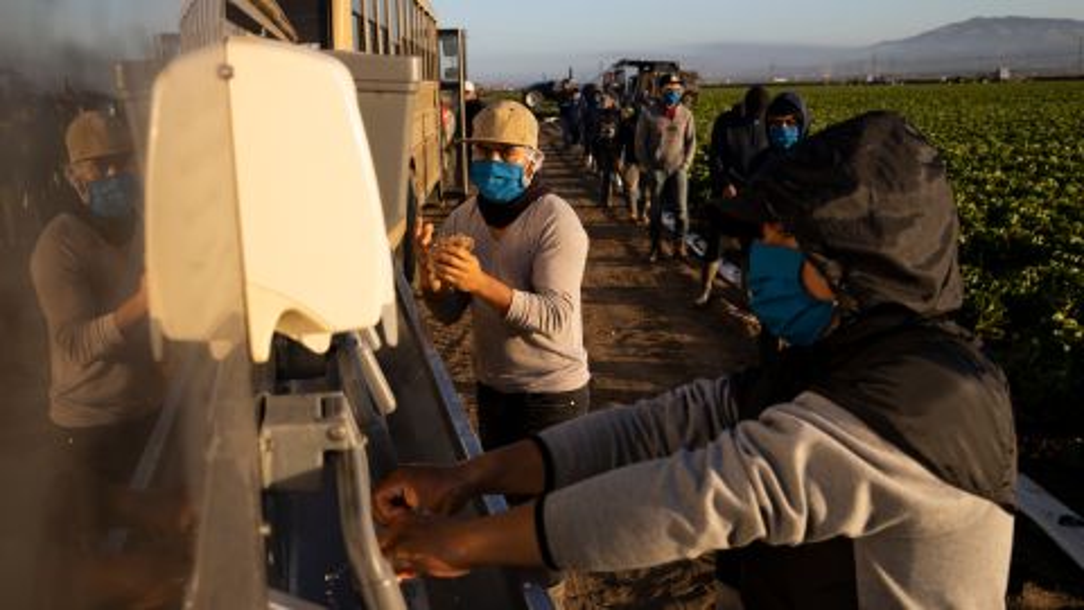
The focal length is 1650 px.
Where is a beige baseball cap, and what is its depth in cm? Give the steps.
Position in the image: (506, 125)
Edges: (475, 123), (536, 127)
Span in pixels = sqrt((536 - 475)^2 + (127 - 123)^2) = 61 px
Physical span: about 18.3 cm
Depth = focal length * physical span / span in pixels = 1650 * 18.3 / 61 = 495.0 cm
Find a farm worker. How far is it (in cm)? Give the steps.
Position in the image: (511, 283)
Edges: (497, 102), (529, 432)
Span in pixels = sqrt((529 - 497)^2 + (432 - 102)^2) = 332 px
Physical span: about 99.5 cm
Depth = focal length * physical span / span in pixels = 1650 * 99.5 / 332 = 494.5 cm
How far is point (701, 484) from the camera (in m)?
2.84
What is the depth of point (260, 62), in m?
2.54
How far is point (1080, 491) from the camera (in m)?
7.09
